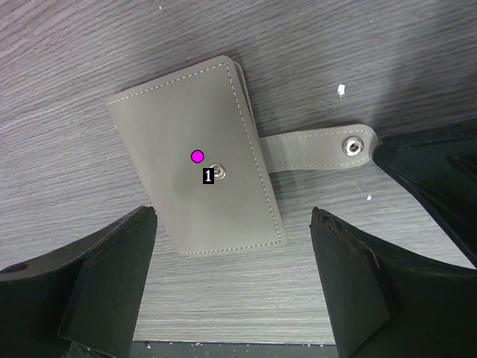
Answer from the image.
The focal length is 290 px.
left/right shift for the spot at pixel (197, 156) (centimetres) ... left: 2
